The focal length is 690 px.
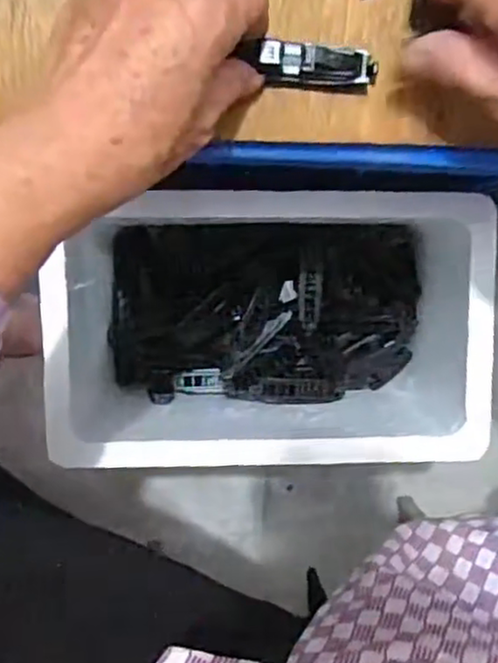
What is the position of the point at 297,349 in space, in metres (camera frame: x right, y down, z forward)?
(0.042, 0.016, 0.587)

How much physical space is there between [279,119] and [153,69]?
9.9 cm

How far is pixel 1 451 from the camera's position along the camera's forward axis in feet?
2.147

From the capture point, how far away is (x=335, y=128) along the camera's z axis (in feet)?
1.120

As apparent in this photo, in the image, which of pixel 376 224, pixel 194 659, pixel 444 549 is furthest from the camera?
pixel 376 224

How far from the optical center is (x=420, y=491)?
68.7 cm

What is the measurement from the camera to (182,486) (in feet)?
2.297

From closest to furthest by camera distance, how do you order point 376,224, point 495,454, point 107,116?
point 107,116, point 376,224, point 495,454

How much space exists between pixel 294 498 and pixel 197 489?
101 mm

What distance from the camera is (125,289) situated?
1.991 feet

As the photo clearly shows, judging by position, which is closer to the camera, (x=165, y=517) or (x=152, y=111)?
(x=152, y=111)

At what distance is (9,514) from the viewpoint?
0.375m

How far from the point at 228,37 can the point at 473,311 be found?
26.9 cm

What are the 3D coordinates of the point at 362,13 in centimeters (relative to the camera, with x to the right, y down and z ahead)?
(5.5, -15.5, 33.3)

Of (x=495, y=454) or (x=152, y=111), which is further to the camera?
(x=495, y=454)

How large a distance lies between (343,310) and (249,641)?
10.76 inches

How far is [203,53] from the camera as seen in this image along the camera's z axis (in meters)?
0.262

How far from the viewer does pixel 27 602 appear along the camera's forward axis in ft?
1.232

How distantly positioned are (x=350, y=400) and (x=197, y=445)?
157mm

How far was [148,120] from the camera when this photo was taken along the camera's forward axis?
260mm

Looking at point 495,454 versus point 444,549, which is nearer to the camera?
point 444,549

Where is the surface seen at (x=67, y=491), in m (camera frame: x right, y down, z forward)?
(-0.178, 0.157, 0.684)

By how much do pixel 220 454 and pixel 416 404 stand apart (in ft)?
0.589
